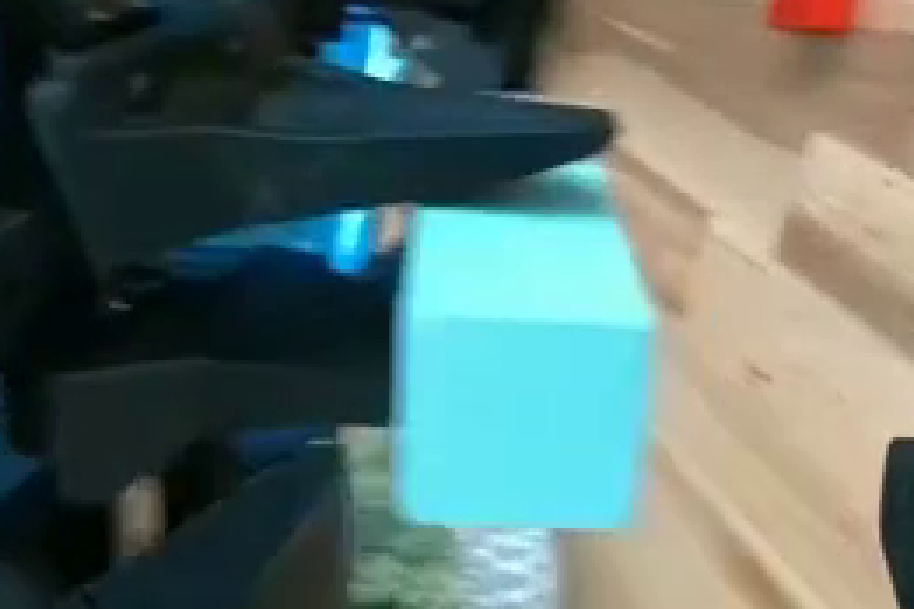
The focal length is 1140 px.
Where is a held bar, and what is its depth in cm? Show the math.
Pixel: (520, 362)
Edges: (397, 344), (653, 344)
Span in pixels = 653 - 397 = 256 px
True span: about 3.1 cm
Distance from the camera = focal length * true span / span in pixels = 1140 * 3.1 / 256 = 13.8 cm
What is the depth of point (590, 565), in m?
0.47
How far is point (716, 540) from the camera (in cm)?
39.1
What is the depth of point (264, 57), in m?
0.20
